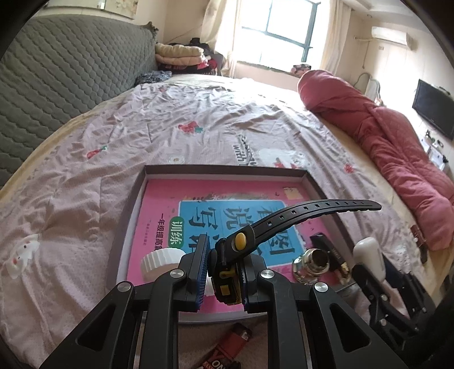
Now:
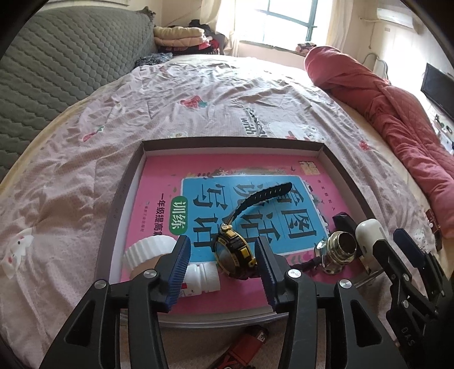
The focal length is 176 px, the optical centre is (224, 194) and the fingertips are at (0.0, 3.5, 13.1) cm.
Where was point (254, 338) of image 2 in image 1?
[238, 336]
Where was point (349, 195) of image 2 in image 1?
[328, 217]
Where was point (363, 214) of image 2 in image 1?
[340, 234]
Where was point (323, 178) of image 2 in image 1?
[304, 202]
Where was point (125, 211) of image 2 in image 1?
[130, 227]
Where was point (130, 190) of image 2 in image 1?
[134, 208]
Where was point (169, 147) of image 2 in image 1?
[168, 172]
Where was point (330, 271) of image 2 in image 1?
[304, 282]
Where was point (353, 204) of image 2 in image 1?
[331, 226]
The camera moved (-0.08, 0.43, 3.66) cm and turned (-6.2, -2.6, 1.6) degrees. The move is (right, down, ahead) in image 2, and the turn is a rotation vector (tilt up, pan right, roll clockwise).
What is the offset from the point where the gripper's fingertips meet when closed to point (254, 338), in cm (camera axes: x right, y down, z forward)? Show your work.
Match in image 1: (238, 336)
Lens distortion: large, but it mostly cancels out here
Corrected for the turn = (238, 336) rotated by (6.2, 2.6, -1.6) degrees = (248, 307)
Disparity in y = 307 - 338 = -31 px
Pixels from centre = 307 - 194 = 113 px
Depth = (focal length · move down - pixels from centre · move ahead) / disparity = (176 · 0.43 - 113 · 3.66) / (-31) = (75.68 - 413.58) / (-31) = -337.9 / (-31) = 10.9 cm
Right of the camera ≈ 2.5 cm
Down from the camera ≈ 12.0 cm
Offset = (right, down, depth) - fingertips = (2.5, 12.0, 10.9) - (0.0, 3.5, 13.1) = (2.5, 8.5, -2.2) cm
Would the fingertips close on that exact spot? no
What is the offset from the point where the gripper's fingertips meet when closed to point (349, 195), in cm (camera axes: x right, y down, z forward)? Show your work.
Match in image 1: (328, 217)
Lens distortion: too large to triangulate
Depth ≈ 20.9 cm
Right of the camera ≈ 18.4 cm
Down from the camera ≈ 0.1 cm
Offset = (right, down, depth) - fingertips = (18.4, 0.1, 20.9) - (0.0, 3.5, 13.1) = (18.4, -3.4, 7.8) cm
Would the fingertips close on that exact spot? no
